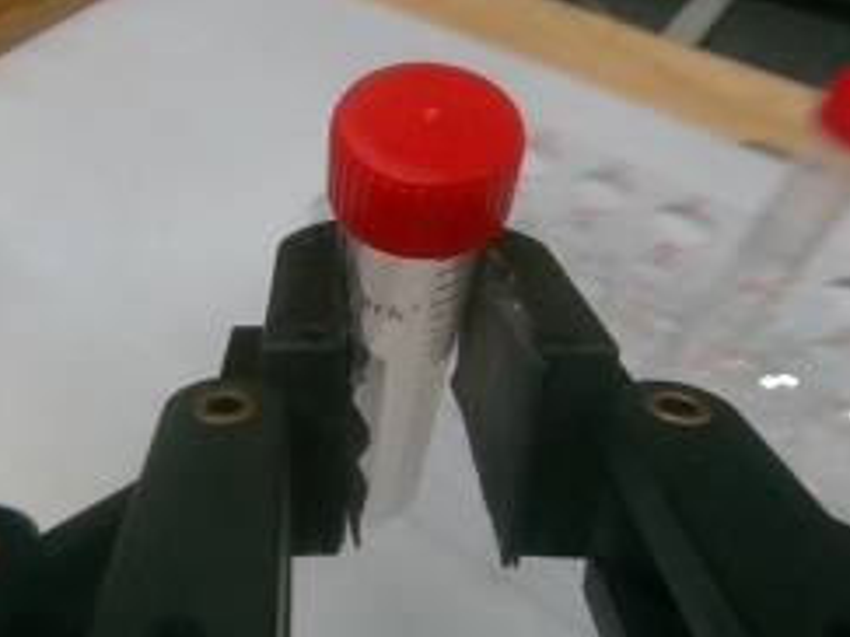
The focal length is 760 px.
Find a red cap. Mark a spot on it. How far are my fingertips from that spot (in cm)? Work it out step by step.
Where the fingertips would meet: pixel (391, 291), depth: about 11.2 cm
Red cap: pixel (428, 124), depth: about 7.2 cm
Forward = object depth - fingertip depth = 7.2 - 11.2 = -4.0 cm
Right of the fingertips: about 0.0 cm
Down from the fingertips: about -1.8 cm
Straight-line distance = sqrt(forward^2 + right^2 + down^2) = sqrt((-4.0)^2 + 0.0^2 + (-1.8)^2) = 4.4 cm
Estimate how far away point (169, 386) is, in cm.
26.0
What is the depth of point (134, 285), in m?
0.289
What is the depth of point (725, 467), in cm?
6.3
